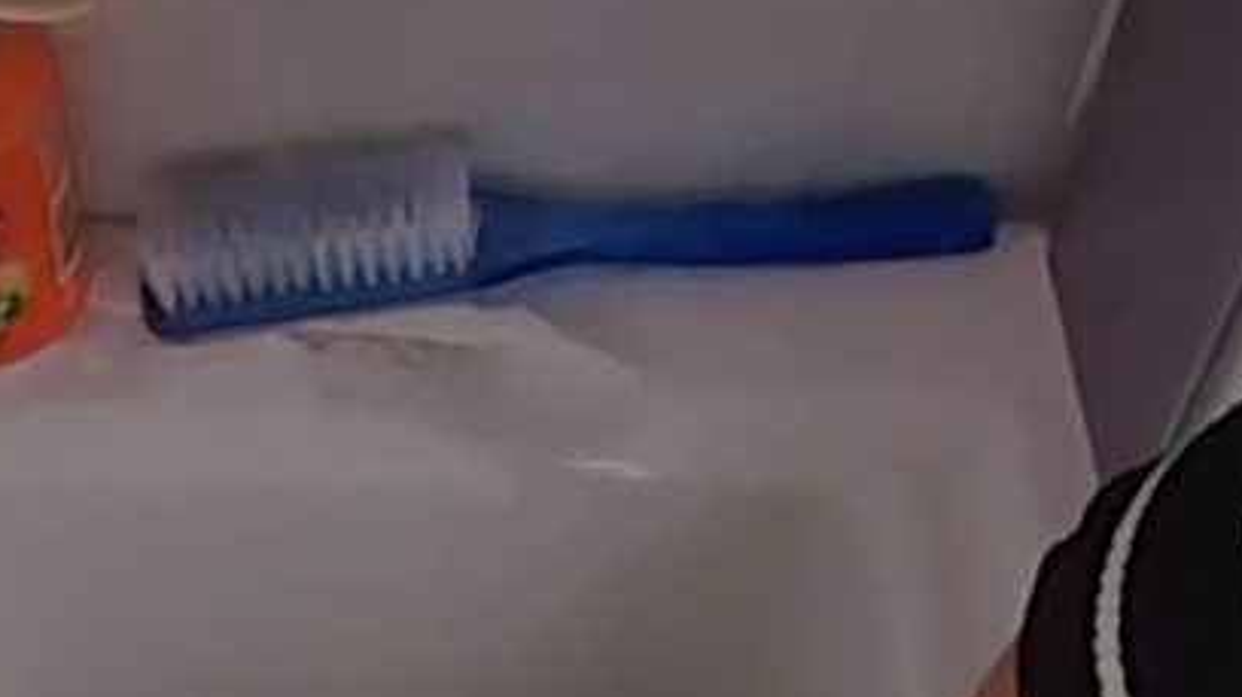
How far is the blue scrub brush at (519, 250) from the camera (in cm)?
55.5
